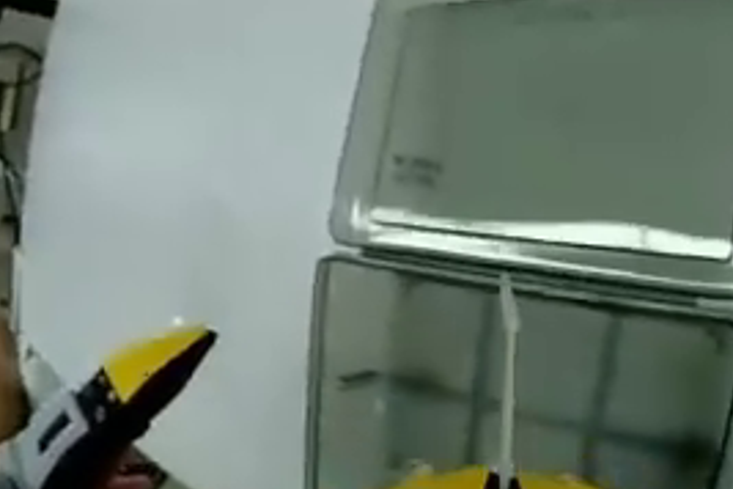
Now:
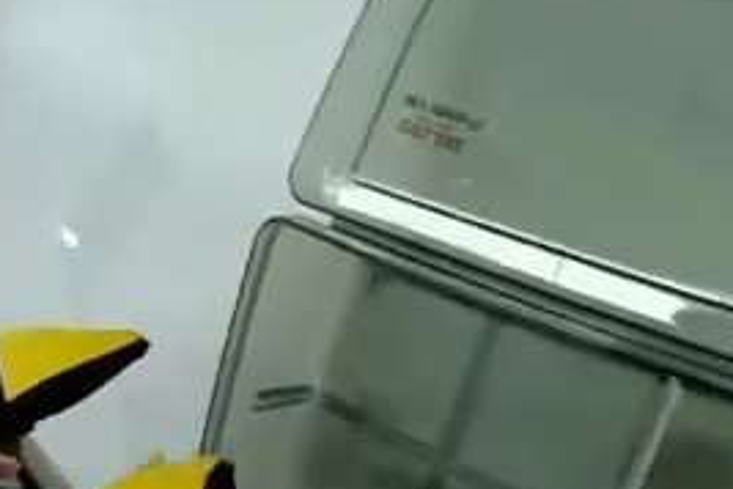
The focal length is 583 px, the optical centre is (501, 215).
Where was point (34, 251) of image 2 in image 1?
[145, 328]
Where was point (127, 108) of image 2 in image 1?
[200, 200]
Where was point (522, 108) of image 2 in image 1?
[469, 145]
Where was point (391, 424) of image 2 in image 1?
[438, 384]
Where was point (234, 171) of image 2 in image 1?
[295, 230]
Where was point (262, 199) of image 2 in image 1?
[319, 245]
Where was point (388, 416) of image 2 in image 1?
[435, 379]
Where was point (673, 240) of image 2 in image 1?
[578, 211]
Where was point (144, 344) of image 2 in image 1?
moved
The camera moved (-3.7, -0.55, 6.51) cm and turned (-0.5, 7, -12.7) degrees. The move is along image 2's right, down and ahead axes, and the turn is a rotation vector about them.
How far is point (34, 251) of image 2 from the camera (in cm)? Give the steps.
In image 1: (145, 328)
Lens distortion: too large to triangulate
Depth by eye ≈ 26.1 cm
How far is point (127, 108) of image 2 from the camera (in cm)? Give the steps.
In image 1: (200, 200)
Lens distortion: too large to triangulate
Depth by eye ≈ 24.2 cm
